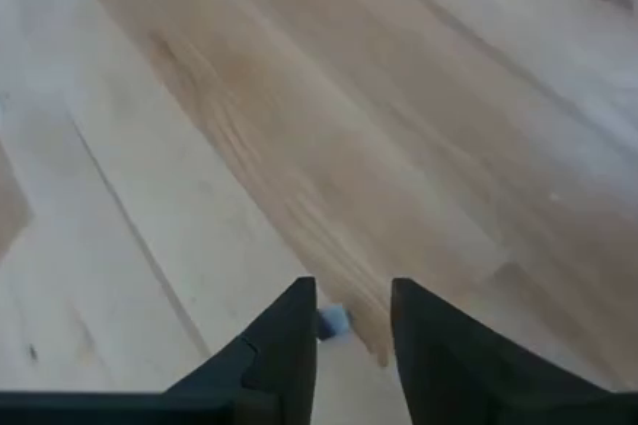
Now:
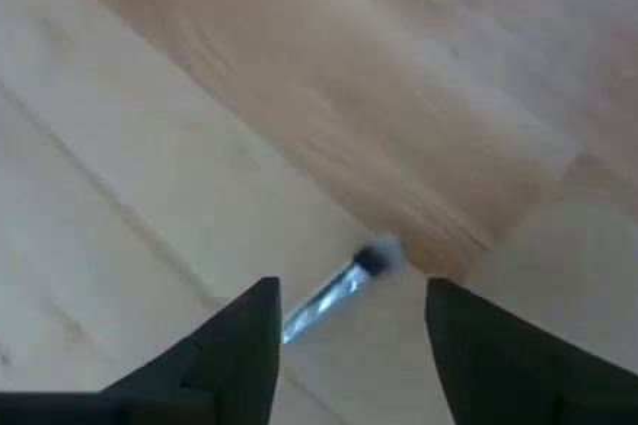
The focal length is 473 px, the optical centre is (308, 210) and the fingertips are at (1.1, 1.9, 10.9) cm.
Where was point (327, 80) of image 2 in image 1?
[318, 170]
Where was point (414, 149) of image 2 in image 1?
[374, 236]
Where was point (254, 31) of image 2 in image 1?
[268, 120]
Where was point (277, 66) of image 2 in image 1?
[282, 151]
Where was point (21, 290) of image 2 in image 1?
[58, 301]
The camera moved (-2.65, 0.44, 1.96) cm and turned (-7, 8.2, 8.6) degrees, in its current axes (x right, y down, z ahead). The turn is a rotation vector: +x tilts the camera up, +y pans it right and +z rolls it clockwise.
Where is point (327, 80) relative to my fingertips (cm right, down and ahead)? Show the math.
In image 1: (318, 170)
Lens distortion: small
Without the rotation = (318, 170) rotated by (7, -8.2, -8.6) degrees = (239, 115)
Shift in x = 239 - 327 = -88 px
Pixels from centre = 239 - 308 = -69 px
Depth = (focal length × move right - pixels from centre × move ahead) / shift = (473 × (-2.65) - (-69) × 1.96) / (-88) = (-1253.45 - (-135.24)) / (-88) = -1118.21 / (-88) = 12.7 cm
Right of the camera = (x - centre x) × depth / focal length = (327 - 308) × 12.7 / 473 = 0.5 cm
Down from the camera = (y - centre y) × depth / focal length = (80 - 210) × 12.7 / 473 = -3.5 cm
From the fingertips = (right, down, depth) - fingertips = (0.5, -3.5, 12.7) - (1.1, 1.9, 10.9) = (-0.6, -5.4, 1.8) cm
Between the fingers? no
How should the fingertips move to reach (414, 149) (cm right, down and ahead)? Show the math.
In image 1: (374, 236)
Lens distortion: small
Without the rotation = (374, 236) rotated by (7, -8.2, -8.6) degrees = (305, 173)
Shift in x = 305 - 414 = -109 px
Pixels from centre = 305 - 308 = -3 px
Depth = (focal length × move right - pixels from centre × move ahead) / shift = (473 × (-2.65) - (-3) × 1.96) / (-109) = (-1253.45 - (-5.88)) / (-109) = -1247.57 / (-109) = 11.4 cm
Right of the camera = (x - centre x) × depth / focal length = (414 - 308) × 11.4 / 473 = 2.6 cm
Down from the camera = (y - centre y) × depth / focal length = (149 - 210) × 11.4 / 473 = -1.5 cm
From the fingertips = (right, down, depth) - fingertips = (2.6, -1.5, 11.4) - (1.1, 1.9, 10.9) = (1.5, -3.4, 0.5) cm
Between the fingers? no
